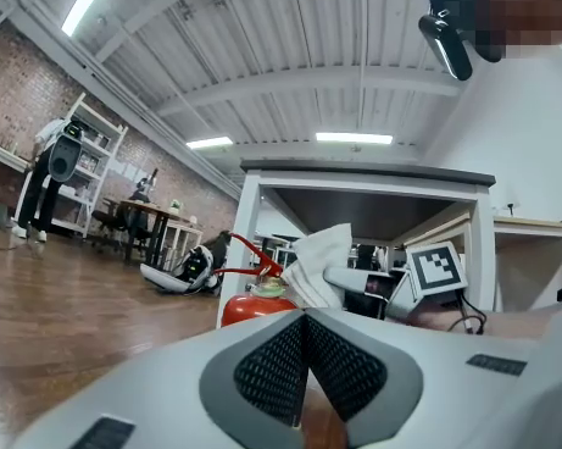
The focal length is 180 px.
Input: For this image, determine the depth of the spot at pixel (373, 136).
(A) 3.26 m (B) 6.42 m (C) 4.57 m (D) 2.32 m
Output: (D) 2.32 m
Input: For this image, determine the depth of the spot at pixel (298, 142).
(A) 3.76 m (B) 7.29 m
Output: (A) 3.76 m
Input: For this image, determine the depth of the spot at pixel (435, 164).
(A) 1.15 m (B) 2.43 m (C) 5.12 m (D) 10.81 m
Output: (B) 2.43 m
